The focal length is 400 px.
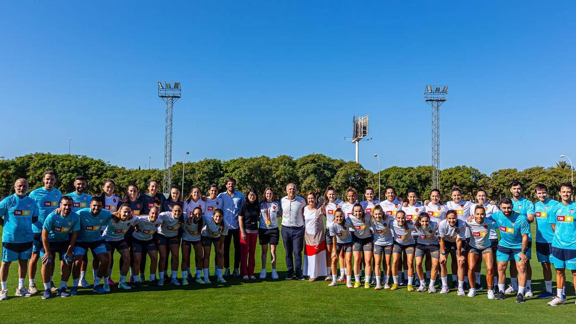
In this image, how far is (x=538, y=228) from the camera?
23.6ft

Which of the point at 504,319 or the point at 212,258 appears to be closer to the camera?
the point at 504,319

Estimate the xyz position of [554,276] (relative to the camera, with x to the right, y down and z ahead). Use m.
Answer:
(5.86, 2.52, 8.77)

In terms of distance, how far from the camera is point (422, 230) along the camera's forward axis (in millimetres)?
7353

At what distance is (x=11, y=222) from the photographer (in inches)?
264

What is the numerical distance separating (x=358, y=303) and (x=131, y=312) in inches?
134

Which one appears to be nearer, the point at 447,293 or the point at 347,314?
the point at 347,314

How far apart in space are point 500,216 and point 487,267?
927 millimetres

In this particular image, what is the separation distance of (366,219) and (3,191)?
169 ft

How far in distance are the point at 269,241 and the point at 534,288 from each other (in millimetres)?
5294

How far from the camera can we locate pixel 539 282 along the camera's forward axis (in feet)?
27.3

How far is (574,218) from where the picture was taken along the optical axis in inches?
257

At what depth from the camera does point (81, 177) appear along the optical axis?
750 cm

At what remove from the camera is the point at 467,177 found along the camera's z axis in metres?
48.7

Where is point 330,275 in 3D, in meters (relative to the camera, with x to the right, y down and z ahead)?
(0.90, 2.40, 8.49)

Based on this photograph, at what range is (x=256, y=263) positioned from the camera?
35.1 feet

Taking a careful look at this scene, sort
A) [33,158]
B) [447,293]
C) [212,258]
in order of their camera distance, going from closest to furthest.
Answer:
[447,293], [212,258], [33,158]

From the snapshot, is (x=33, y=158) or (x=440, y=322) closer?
(x=440, y=322)

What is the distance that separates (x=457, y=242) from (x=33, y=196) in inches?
299

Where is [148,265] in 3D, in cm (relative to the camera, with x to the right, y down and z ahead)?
(-336, 249, 969)

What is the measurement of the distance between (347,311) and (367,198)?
9.29 ft

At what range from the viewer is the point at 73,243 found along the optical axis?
6.79m

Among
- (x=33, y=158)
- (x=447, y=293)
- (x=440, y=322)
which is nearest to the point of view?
(x=440, y=322)
